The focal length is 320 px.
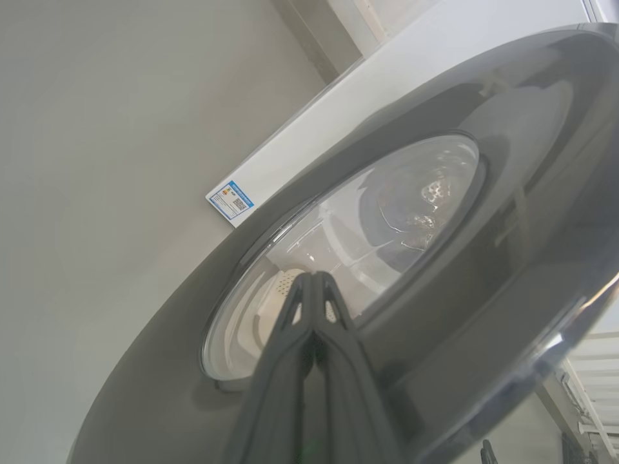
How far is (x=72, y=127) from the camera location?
591 millimetres

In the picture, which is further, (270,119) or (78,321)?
(270,119)

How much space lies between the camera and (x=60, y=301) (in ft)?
1.674

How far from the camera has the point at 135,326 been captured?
0.566 metres

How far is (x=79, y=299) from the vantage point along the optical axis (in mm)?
528

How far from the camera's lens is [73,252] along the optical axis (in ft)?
1.772

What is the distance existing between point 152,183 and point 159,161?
2.25 inches

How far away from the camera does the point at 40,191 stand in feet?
1.748

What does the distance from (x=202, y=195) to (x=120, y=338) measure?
329 mm

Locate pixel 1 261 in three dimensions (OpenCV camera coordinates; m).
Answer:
(-0.462, 0.045, 0.477)

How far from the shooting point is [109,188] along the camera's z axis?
0.605 m

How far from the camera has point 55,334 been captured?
19.42 inches

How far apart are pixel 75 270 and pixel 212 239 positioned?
0.829 ft

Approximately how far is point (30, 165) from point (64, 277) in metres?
0.199

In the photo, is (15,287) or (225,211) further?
(225,211)

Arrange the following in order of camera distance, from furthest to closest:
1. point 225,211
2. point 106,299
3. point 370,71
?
point 225,211
point 106,299
point 370,71

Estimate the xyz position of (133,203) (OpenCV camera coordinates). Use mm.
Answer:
(-342, -54, 626)

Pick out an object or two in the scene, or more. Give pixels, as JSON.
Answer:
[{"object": "washing machine door", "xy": [561, 193]}]
